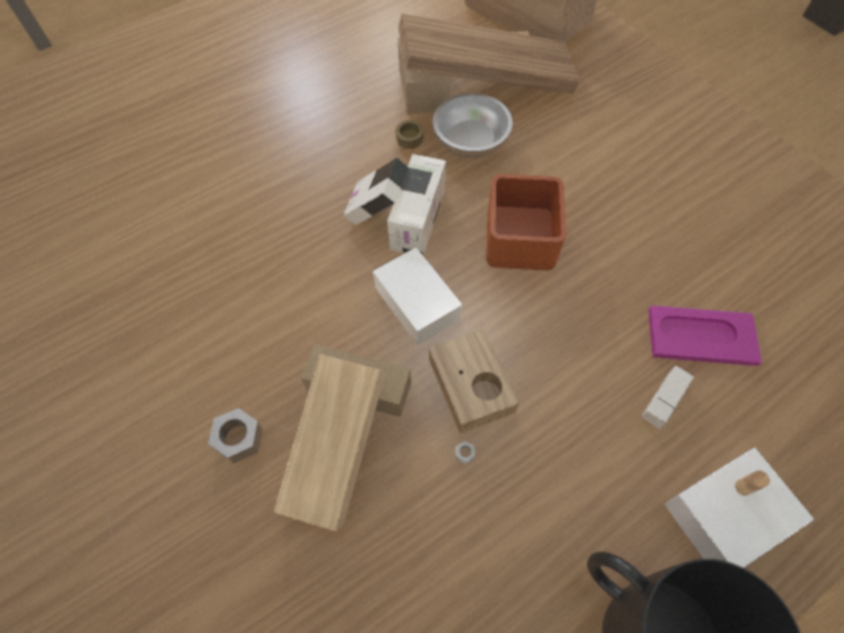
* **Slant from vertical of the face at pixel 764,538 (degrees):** 90 degrees
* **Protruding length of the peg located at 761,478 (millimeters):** 30mm
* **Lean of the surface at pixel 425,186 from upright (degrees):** 90 degrees
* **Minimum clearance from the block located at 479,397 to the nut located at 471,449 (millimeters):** 10mm
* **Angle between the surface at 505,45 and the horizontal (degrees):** 17 degrees
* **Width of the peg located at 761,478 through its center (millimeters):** 13mm
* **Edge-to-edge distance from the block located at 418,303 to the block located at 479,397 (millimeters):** 18mm
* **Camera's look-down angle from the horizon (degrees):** 62 degrees
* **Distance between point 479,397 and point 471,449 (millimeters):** 51mm
